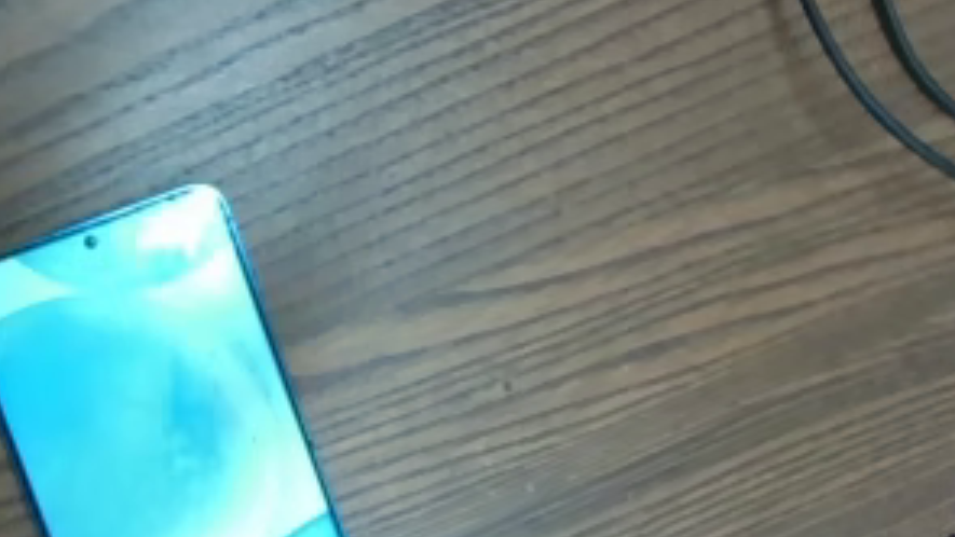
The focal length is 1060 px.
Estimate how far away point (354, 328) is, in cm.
31.4
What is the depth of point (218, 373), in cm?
29.2
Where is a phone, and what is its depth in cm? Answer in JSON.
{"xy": [121, 347], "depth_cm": 28.5}
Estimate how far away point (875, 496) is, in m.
0.369
